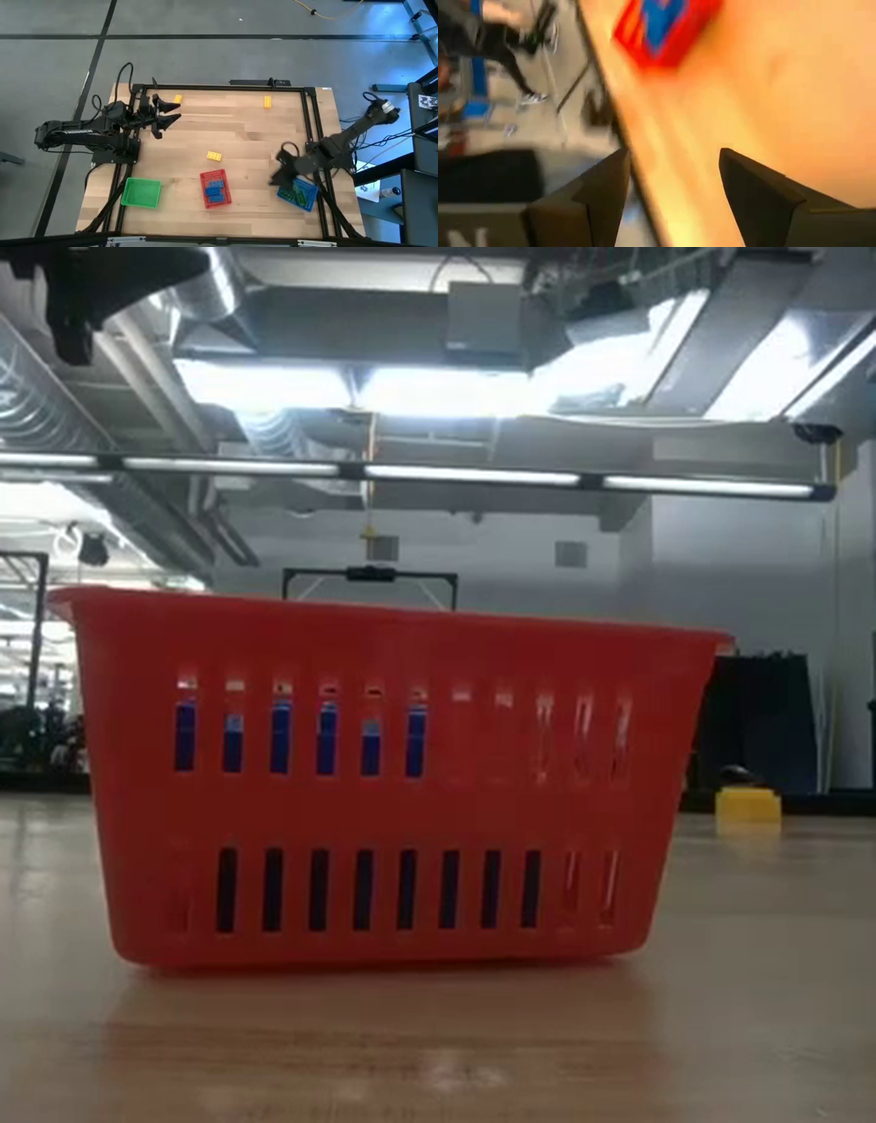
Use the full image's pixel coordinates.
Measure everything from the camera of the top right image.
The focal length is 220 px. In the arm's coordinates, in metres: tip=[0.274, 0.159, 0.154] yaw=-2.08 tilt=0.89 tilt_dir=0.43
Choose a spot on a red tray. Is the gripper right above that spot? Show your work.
Red tray: pixel (664, 23)
Going straight down, the gripper lands at: (777, 154)
Error right in the image ≈ -0.118 m
Error up in the image ≈ 0.169 m
Image right, in the arm's axes = (cos(yaw), sin(yaw)) = (cos(-2.08), sin(-2.08)) = (-0.487, -0.873)
Image up, in the arm's axes = (-sin(yaw), cos(yaw)) = (0.873, -0.487)
Move = error right · image right + error up · image up = -0.118 · (-0.487, -0.873) + 0.169 · (0.873, -0.487) = (0.205, 0.021) m
Goal = tip + move = (0.274, 0.159) + (0.205, 0.021) = (0.479, 0.180) m
Length of the move = √(0.205² + 0.021²) = 0.206 m
Lined up (within 0.02 m)? 0.206 ≥ 0.02, so no
